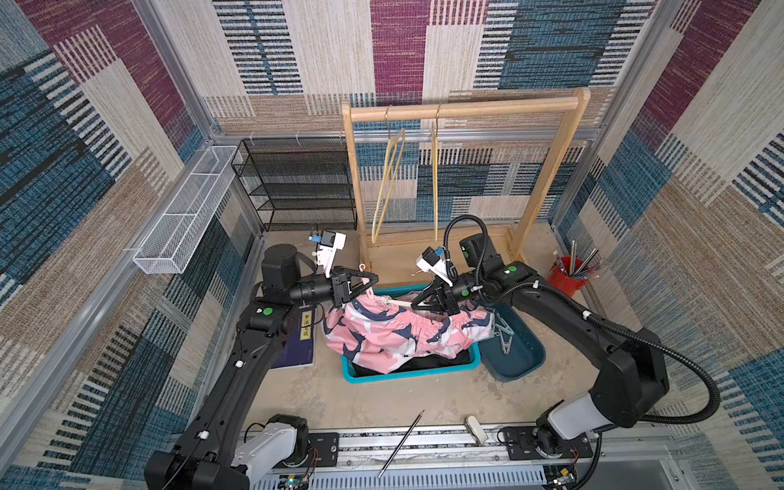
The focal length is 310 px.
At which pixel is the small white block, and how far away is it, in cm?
(476, 431), 75.4 cm
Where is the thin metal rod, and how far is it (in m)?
(416, 422), 0.790 m
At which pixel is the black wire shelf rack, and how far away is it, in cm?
(294, 184), 111.6 cm
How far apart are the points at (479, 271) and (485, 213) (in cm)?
68.0
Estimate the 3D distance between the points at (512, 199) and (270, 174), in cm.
89.9
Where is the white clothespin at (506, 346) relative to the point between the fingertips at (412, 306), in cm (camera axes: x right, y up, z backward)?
28.3, -14.5, -17.4
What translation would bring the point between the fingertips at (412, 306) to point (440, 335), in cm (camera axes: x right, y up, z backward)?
6.5, -6.9, 0.3
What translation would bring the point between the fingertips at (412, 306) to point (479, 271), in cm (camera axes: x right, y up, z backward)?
13.1, 8.6, 9.7
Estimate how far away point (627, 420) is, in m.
0.445
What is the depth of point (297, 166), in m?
1.065
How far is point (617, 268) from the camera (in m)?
0.932
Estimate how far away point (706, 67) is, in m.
0.647
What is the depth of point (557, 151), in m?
0.769
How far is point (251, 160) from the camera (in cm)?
98.9
